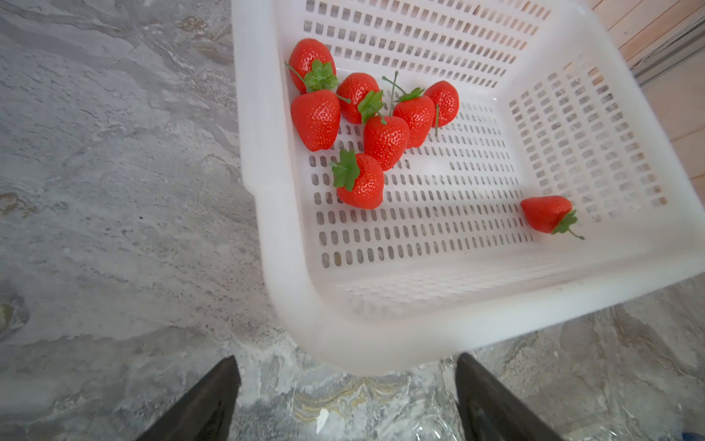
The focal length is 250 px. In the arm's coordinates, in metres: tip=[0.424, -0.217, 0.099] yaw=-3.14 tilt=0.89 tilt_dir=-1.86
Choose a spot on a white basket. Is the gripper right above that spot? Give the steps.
White basket: pixel (353, 273)
Where the gripper would land: (305, 349)
Error right in the image ≈ 0.034 m
Error up in the image ≈ 0.050 m
Image right, in the arm's axes = (cos(yaw), sin(yaw)) = (cos(-3.14), sin(-3.14)) = (-1.000, -0.002)
Image up, in the arm's axes = (-sin(yaw), cos(yaw)) = (0.002, -1.000)
Move = error right × image right + error up × image up = 0.034 × (-1.000, -0.002) + 0.050 × (0.002, -1.000) = (-0.034, -0.050) m
New position = tip + move = (0.424, -0.217) + (-0.034, -0.050) = (0.390, -0.267) m
Length of the move = √((-0.034)² + (-0.050)²) = 0.060 m
Lined up (within 0.02 m)? 0.060 ≥ 0.02, so no
